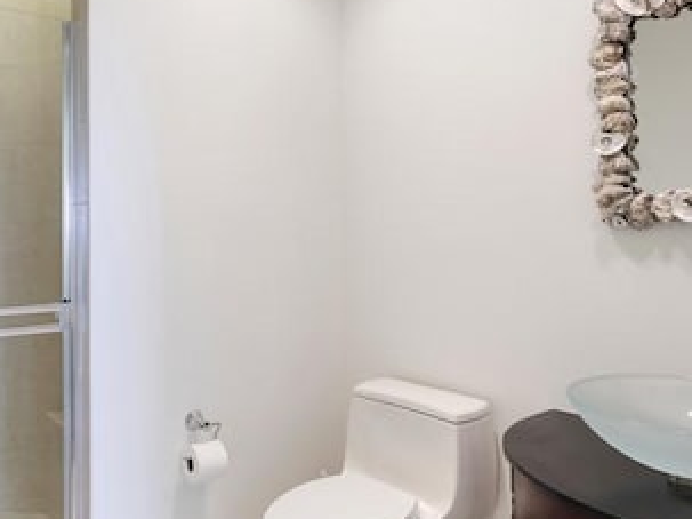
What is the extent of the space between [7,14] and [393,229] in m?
1.45

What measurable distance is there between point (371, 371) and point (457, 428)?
532 mm

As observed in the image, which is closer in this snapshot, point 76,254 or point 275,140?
point 76,254

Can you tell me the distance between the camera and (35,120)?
1.70m

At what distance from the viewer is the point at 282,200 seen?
222 cm

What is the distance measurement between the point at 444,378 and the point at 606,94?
99cm

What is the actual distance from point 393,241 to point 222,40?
0.93m

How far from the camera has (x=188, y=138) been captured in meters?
1.93

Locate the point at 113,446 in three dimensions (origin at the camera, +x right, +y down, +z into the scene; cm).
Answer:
(-71, 56, 176)

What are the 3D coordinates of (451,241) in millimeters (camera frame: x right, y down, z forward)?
(323, -65, 2100)

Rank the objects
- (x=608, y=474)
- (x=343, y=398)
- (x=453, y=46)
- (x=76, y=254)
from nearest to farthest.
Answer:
1. (x=608, y=474)
2. (x=76, y=254)
3. (x=453, y=46)
4. (x=343, y=398)

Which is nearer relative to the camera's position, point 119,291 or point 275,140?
point 119,291

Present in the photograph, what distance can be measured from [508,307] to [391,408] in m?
0.48

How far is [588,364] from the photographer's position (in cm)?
184

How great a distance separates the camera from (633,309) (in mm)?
1759

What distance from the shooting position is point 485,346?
80.1 inches

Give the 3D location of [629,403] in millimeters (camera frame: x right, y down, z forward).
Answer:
(645, 335, 1605)

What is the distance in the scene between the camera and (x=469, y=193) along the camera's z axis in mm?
2048

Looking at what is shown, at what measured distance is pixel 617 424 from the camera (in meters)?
1.31

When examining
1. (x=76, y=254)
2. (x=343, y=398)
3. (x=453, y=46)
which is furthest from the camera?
(x=343, y=398)

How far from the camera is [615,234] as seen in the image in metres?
1.78

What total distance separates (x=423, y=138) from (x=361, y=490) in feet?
3.80

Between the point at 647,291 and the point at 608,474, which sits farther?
the point at 647,291
